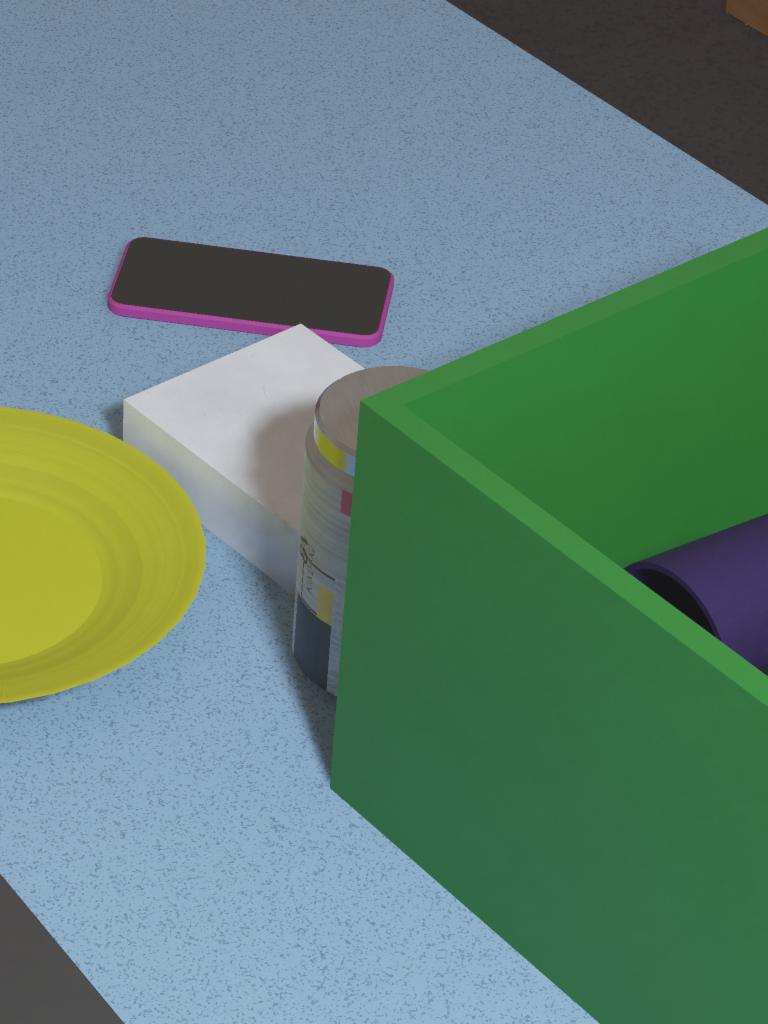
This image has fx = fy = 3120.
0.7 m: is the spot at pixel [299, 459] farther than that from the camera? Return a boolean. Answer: true
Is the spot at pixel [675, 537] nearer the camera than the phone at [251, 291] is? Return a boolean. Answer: true
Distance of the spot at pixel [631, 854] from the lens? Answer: 1.28 m
